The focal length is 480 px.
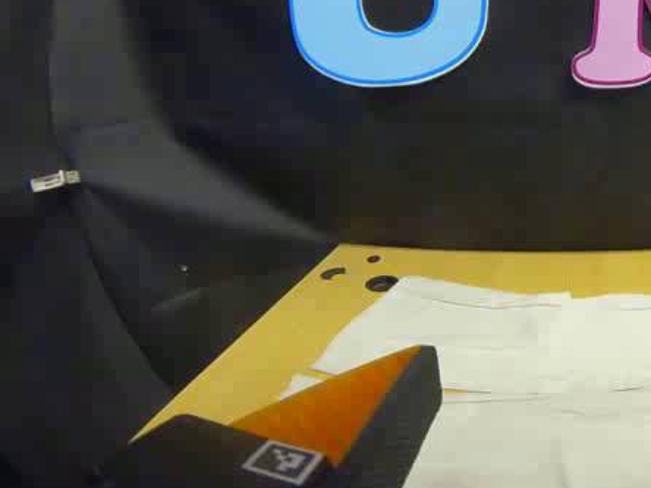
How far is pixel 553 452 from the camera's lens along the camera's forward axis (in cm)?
39.3

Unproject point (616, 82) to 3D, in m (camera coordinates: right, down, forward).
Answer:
(0.379, -0.244, 0.500)

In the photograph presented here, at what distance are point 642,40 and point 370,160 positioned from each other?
0.484 meters

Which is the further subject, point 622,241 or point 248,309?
point 248,309

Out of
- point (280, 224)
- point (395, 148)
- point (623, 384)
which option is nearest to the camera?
point (623, 384)

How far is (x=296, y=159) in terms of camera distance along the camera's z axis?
843mm

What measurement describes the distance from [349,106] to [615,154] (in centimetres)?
42.8

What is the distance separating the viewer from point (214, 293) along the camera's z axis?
3.351 feet

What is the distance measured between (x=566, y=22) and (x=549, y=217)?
0.363m

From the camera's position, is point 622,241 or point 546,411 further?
point 622,241

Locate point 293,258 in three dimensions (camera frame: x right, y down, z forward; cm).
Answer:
(-6.8, 3.6, 100.5)

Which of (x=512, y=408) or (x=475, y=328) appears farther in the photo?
(x=475, y=328)

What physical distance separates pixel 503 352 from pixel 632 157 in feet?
1.246

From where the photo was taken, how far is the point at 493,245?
790mm

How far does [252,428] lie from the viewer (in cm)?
13.0

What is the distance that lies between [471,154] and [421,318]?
0.296 metres

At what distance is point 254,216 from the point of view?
97.5 centimetres

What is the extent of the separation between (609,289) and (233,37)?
777 millimetres

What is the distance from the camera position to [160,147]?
92.2 centimetres

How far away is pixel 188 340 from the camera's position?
102.6 centimetres

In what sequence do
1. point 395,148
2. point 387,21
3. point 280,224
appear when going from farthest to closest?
1. point 280,224
2. point 395,148
3. point 387,21

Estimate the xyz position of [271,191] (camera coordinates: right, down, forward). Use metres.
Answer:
(-0.106, -0.109, 0.921)

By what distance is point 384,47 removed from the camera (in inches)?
24.62
